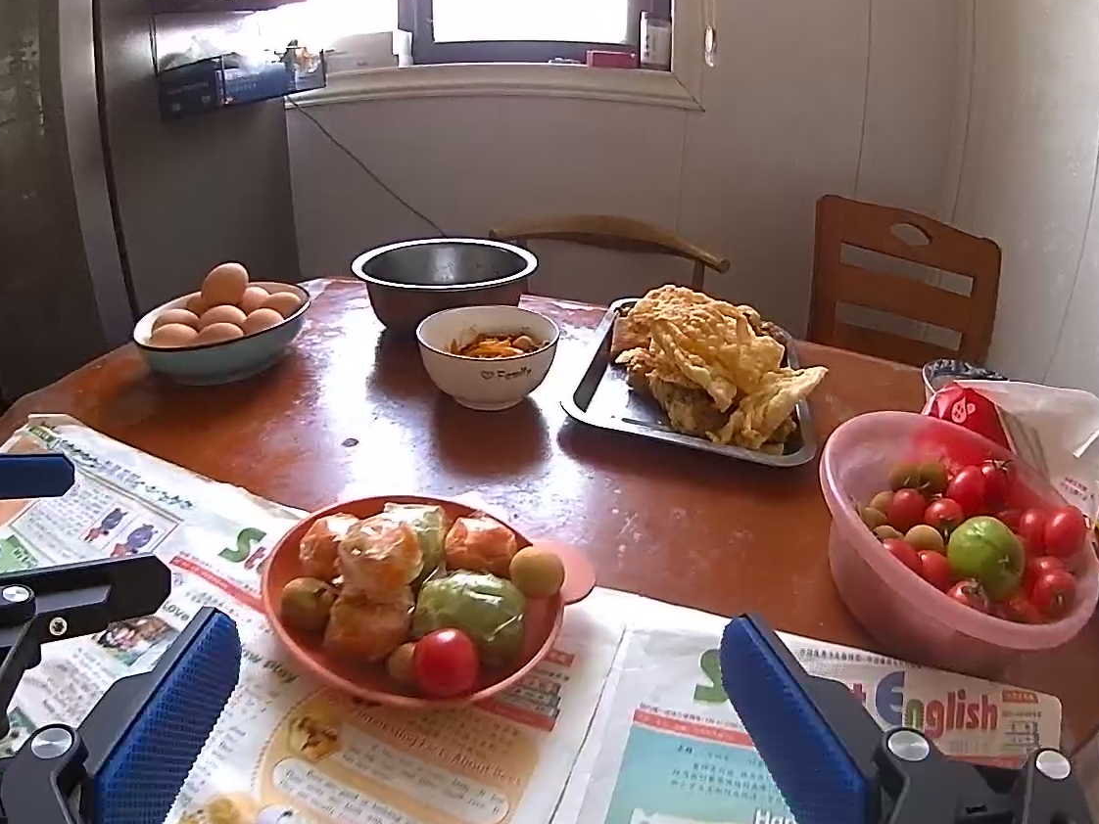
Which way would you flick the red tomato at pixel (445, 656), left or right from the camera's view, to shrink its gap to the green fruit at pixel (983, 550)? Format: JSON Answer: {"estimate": "right"}
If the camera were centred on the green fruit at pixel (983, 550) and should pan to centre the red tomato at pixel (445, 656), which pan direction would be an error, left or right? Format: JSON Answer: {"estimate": "right"}
